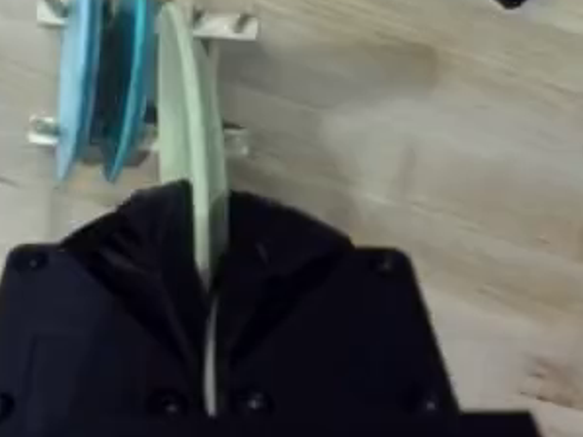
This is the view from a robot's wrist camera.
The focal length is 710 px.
Find which of the surface at column 580, row 75 and the dish rack located at column 233, row 26 lies farther from the camera.
surface at column 580, row 75

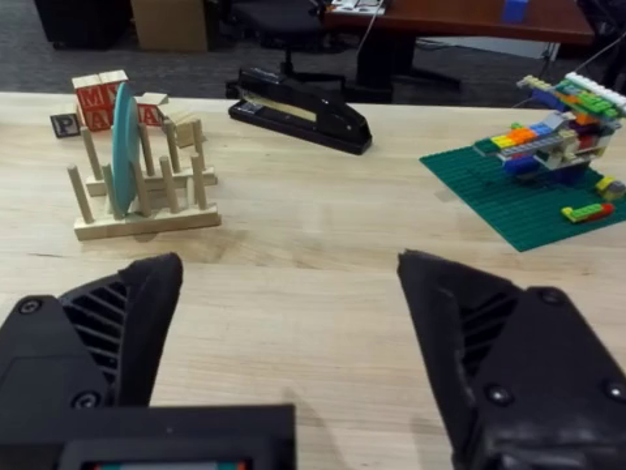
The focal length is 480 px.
Find which of the surface at column 13, row 178 and the darker teal plate located at column 123, row 150 lies farther from the camera.
surface at column 13, row 178

